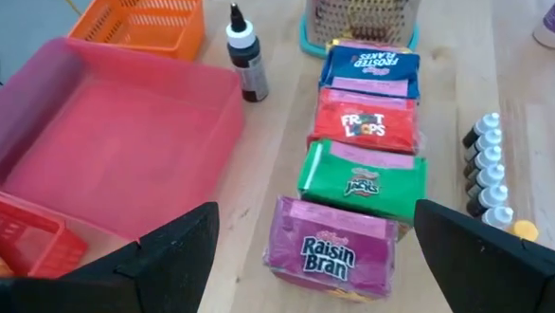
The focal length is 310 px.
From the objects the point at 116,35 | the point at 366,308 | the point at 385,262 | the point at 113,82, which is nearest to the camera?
the point at 385,262

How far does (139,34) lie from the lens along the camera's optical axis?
0.466 meters

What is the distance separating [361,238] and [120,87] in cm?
37.4

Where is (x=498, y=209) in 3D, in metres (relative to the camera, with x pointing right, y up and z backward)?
(0.182, -0.043, -0.245)

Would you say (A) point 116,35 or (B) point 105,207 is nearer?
(B) point 105,207

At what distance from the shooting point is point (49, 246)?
253 millimetres

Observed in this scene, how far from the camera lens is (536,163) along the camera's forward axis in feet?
0.991

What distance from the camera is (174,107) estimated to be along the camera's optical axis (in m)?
0.385

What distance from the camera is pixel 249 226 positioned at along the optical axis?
0.302 m

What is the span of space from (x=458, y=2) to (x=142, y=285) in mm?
529

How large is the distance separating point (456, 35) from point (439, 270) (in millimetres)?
411

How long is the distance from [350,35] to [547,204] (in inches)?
10.72

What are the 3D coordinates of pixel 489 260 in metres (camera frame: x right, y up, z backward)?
(0.050, -0.025, -0.070)

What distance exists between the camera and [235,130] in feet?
1.109

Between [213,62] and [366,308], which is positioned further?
[213,62]

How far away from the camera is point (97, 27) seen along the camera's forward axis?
0.422 meters

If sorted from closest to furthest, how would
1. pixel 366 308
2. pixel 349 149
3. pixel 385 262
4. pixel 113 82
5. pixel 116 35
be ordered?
pixel 385 262
pixel 349 149
pixel 366 308
pixel 113 82
pixel 116 35

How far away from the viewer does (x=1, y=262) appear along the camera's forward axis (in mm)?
283

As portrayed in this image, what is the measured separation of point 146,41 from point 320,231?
422 millimetres

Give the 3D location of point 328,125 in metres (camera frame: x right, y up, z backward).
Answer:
(0.034, 0.021, -0.206)

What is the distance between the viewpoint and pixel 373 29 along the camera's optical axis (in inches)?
14.21

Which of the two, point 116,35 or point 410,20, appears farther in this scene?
point 116,35

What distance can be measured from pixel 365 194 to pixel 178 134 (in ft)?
0.835
